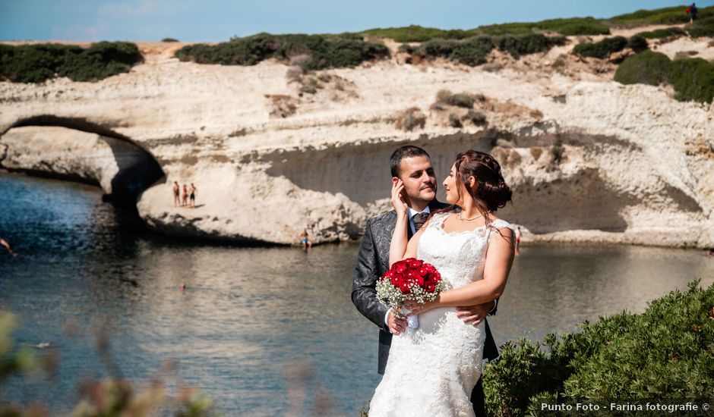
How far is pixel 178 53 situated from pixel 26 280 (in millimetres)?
16576

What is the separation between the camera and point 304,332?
1638 cm

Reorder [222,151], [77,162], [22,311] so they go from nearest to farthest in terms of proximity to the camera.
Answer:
1. [22,311]
2. [222,151]
3. [77,162]

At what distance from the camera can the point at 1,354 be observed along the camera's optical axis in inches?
57.4

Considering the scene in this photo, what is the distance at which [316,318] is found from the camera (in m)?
17.5

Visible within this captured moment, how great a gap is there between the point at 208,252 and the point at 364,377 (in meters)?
13.9

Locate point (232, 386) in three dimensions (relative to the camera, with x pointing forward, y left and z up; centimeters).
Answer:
(1293, 215, -308)

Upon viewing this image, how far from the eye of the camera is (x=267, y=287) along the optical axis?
2070 cm

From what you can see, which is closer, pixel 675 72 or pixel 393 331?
pixel 393 331

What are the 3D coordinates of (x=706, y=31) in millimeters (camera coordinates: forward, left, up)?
(36250, -16979, 8609)

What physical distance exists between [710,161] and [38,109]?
26016 mm

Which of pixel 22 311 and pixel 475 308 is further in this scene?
pixel 22 311

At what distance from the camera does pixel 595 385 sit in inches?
225

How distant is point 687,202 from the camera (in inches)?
1164

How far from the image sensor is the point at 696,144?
2845 cm

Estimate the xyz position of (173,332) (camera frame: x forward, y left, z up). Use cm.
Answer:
(1627, 400, -270)

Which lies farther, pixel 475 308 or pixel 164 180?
pixel 164 180

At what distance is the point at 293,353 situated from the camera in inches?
584

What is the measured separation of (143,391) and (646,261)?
86.8 ft

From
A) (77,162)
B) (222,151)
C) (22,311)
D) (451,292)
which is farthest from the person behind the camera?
(77,162)

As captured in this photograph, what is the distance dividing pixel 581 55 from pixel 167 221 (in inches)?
828

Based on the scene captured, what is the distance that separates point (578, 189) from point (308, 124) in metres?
11.1

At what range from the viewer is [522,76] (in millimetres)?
33719
